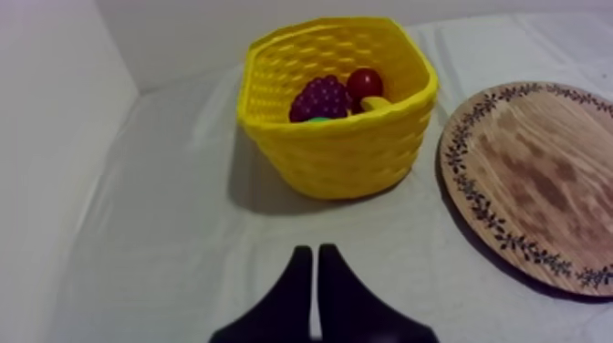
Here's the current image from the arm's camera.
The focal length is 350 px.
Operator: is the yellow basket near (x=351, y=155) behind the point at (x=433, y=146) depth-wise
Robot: nope
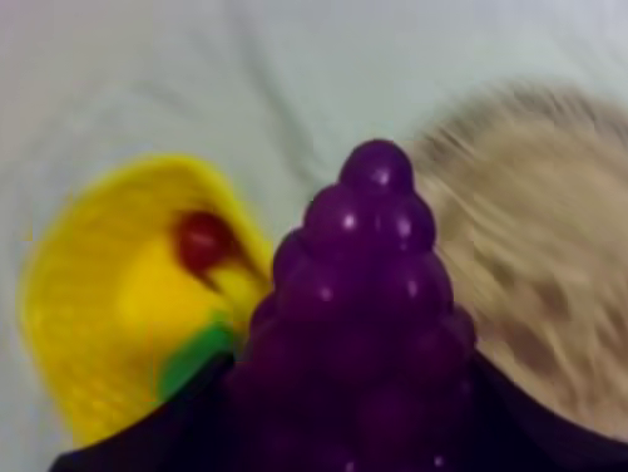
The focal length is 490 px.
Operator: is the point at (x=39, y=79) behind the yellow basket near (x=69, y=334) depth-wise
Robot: yep
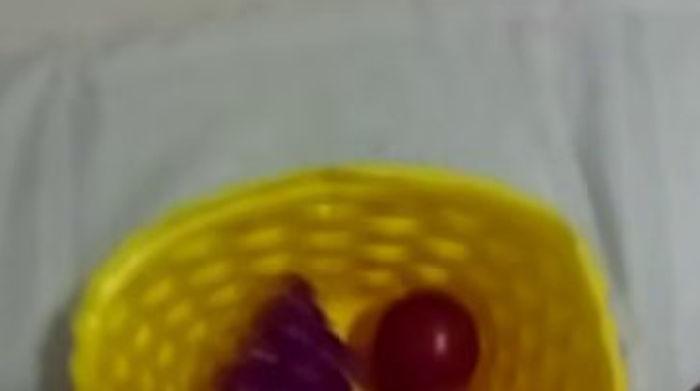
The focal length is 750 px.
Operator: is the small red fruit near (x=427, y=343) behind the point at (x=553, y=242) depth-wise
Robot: yep
